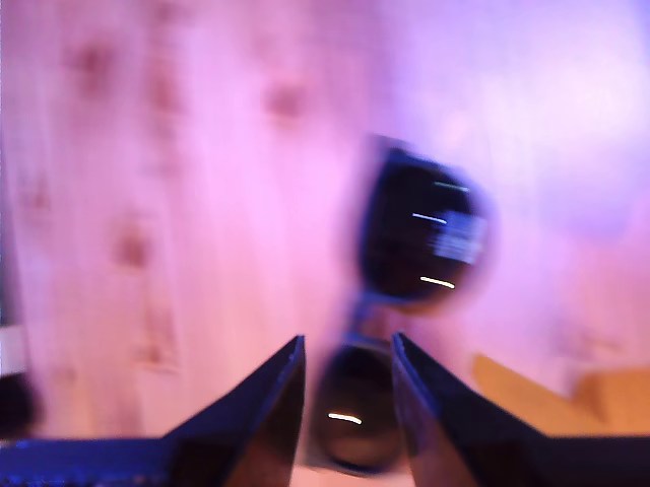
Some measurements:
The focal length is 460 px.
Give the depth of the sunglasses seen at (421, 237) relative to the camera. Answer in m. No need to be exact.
0.19
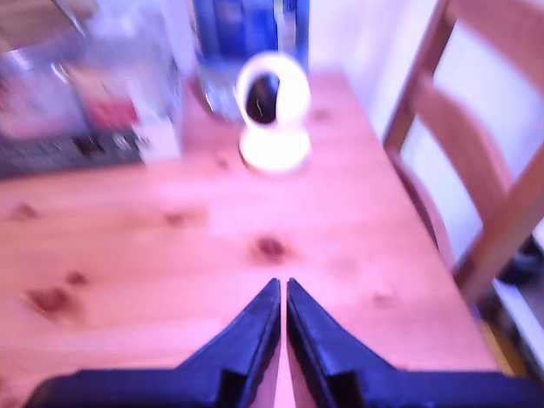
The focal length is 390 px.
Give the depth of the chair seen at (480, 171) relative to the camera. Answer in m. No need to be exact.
0.46
